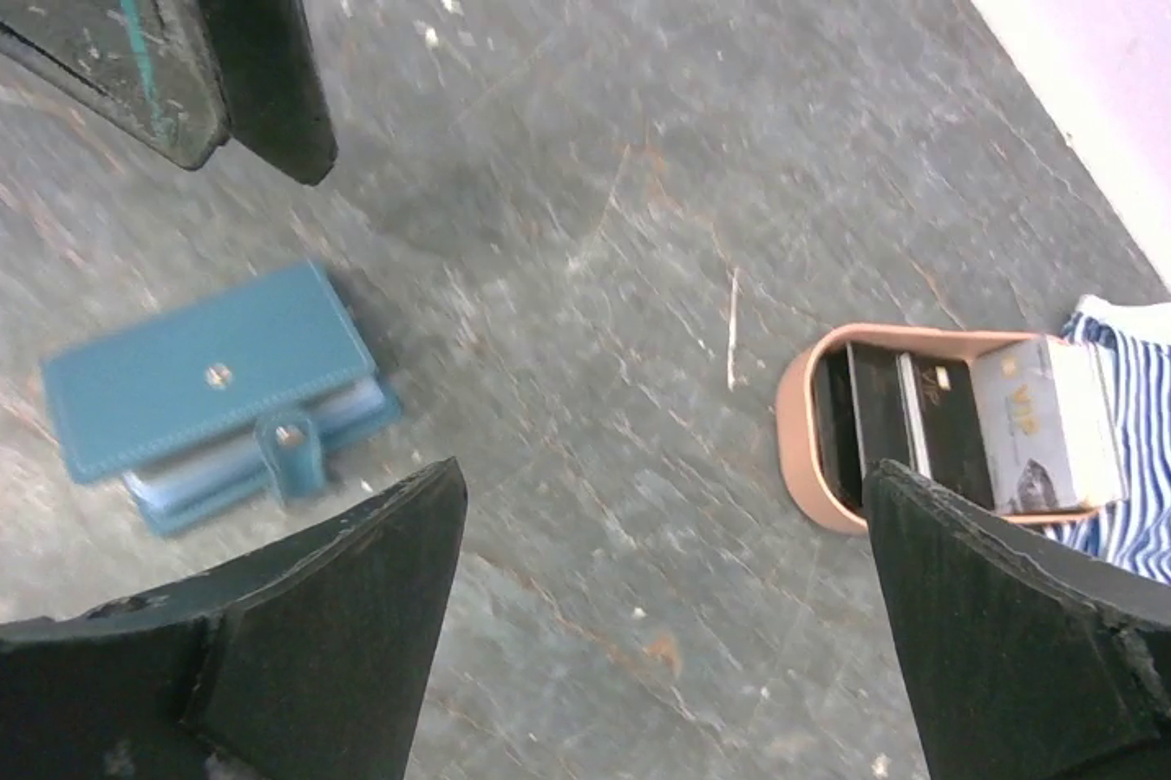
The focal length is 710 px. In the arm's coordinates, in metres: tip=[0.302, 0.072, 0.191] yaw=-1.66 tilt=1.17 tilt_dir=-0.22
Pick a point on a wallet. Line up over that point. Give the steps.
Wallet: pixel (208, 401)
Where the gripper would land: (537, 534)
Error right in the picture ≈ -0.129 m
Error up in the picture ≈ 0.043 m
Picture right, in the arm's axes = (cos(yaw), sin(yaw)) = (cos(-1.66), sin(-1.66)) = (-0.089, -0.996)
Picture up, in the arm's axes = (-sin(yaw), cos(yaw)) = (0.996, -0.089)
Move = error right × picture right + error up × picture up = -0.129 × (-0.089, -0.996) + 0.043 × (0.996, -0.089) = (0.054, 0.125) m
Target = tip + move = (0.302, 0.072) + (0.054, 0.125) = (0.356, 0.197) m
Length of the move = √(0.054² + 0.125²) = 0.136 m
Already lined up (within 0.02 m)? 0.136 ≥ 0.02, so no
